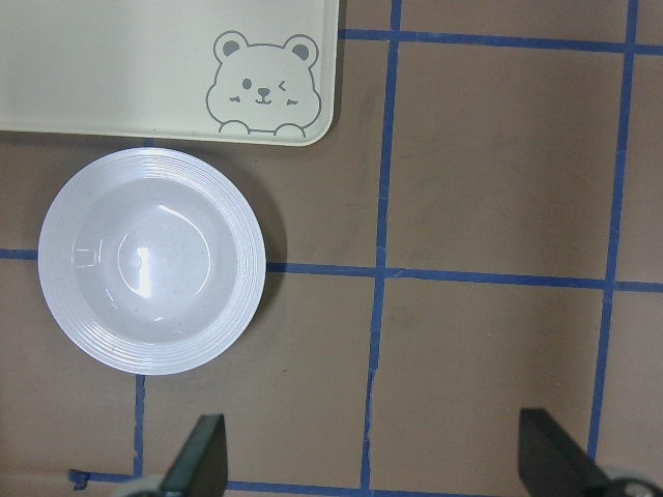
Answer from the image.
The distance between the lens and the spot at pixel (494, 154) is 0.49 metres.
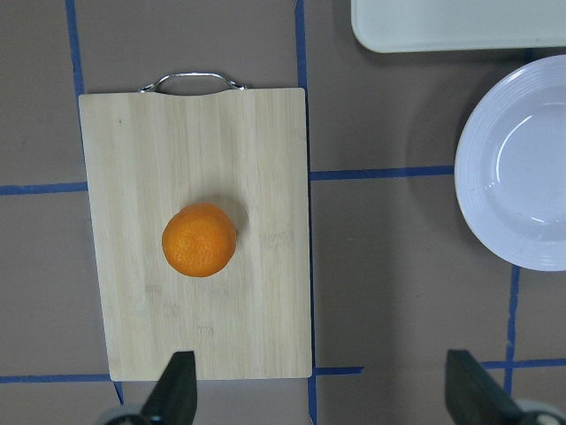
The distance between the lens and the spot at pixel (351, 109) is 0.42 metres.
